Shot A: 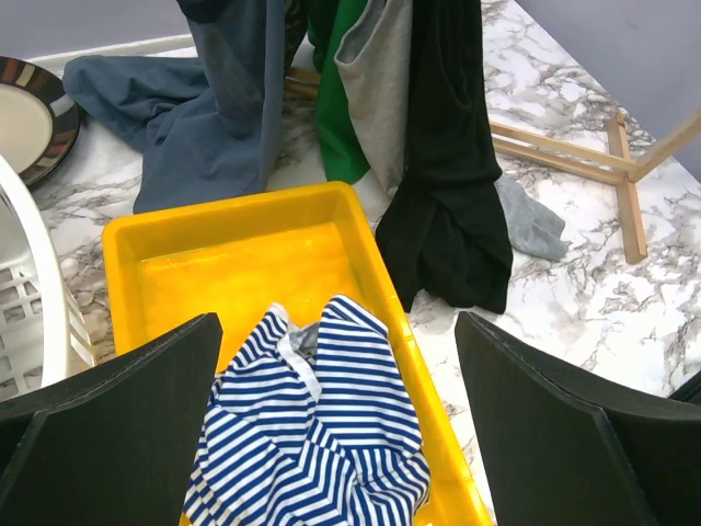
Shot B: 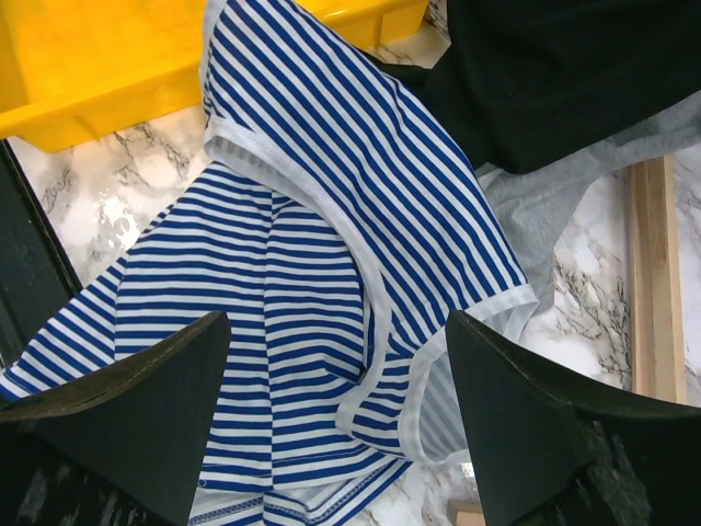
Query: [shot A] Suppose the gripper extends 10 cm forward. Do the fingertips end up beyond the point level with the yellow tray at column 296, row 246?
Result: No.
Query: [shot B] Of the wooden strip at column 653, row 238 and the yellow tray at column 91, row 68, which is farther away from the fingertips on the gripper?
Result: The yellow tray.
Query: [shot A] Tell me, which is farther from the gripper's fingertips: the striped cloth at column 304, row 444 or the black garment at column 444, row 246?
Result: The black garment.
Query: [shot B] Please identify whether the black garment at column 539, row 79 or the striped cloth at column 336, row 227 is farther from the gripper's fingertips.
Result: The black garment.
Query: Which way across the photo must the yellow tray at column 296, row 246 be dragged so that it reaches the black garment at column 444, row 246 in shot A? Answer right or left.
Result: Right.
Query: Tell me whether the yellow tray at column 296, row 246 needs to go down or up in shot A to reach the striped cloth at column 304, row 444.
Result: Down.
